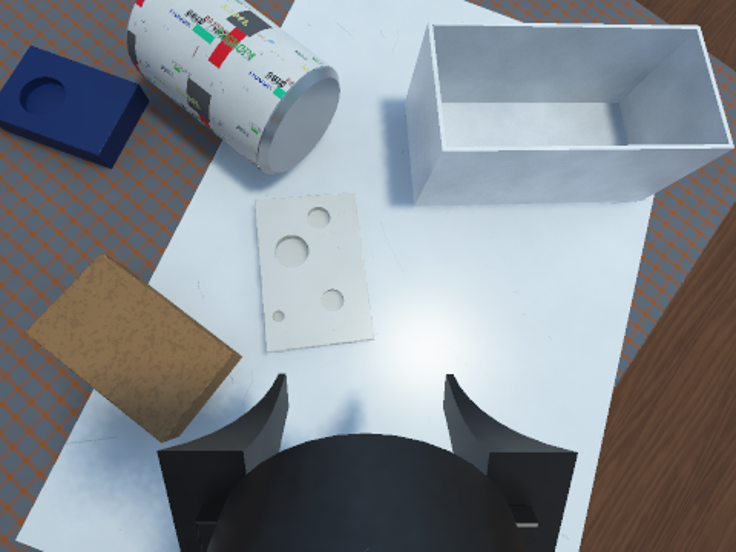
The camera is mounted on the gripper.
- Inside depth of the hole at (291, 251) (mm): 7 mm
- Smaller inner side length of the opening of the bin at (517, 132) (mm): 77 mm
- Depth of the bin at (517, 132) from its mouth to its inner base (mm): 71 mm
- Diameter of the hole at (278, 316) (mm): 7 mm
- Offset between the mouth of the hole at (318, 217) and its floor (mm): 6 mm
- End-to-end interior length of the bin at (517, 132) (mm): 161 mm
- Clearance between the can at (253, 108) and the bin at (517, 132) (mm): 49 mm
